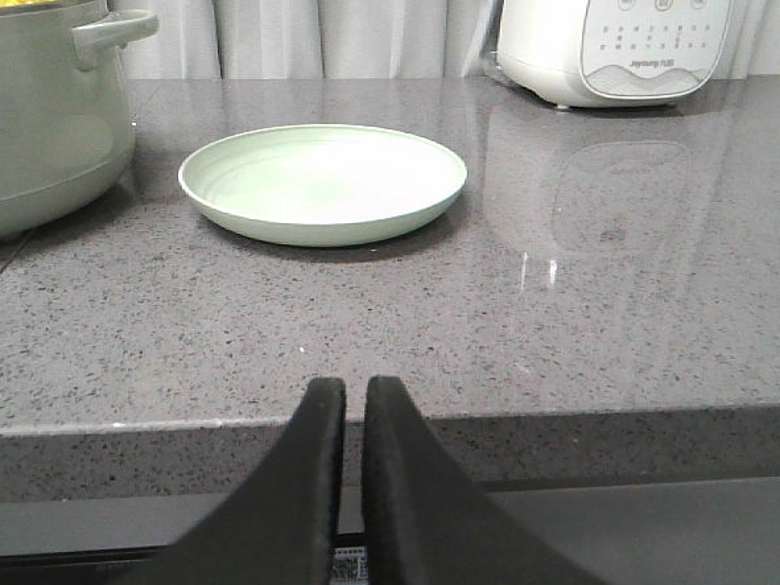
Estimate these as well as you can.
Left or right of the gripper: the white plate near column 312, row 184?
Left

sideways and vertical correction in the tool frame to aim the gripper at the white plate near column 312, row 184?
Left 2.9cm and down 4.9cm

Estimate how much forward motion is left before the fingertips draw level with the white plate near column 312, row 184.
Approx. 37.6cm

